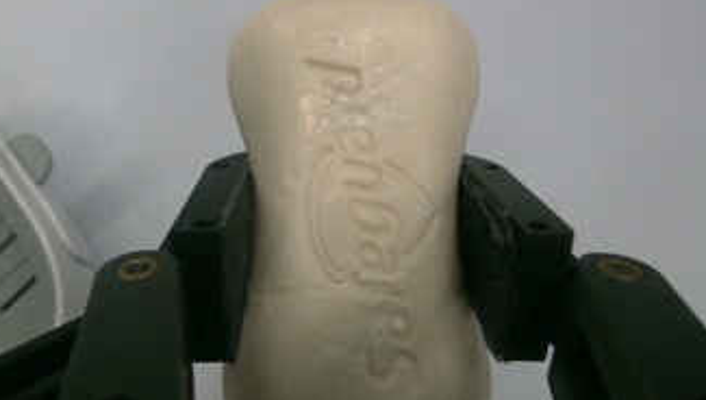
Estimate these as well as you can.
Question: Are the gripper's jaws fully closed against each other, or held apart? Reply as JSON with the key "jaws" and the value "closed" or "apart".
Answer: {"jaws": "apart"}

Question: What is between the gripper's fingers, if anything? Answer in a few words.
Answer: A cream bar of soap.

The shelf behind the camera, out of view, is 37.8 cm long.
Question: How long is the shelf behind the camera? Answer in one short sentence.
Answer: The shelf behind the camera is 37.8 cm long.

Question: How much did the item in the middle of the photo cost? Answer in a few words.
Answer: Can't tell from the photo.

Question: the depth at the cream soap bar @ <355, 211>? Use metres. Leave out the unit.
Answer: 0.080

Question: depth of point <526, 118>
Use metres. Leave out the unit.
Answer: 0.213

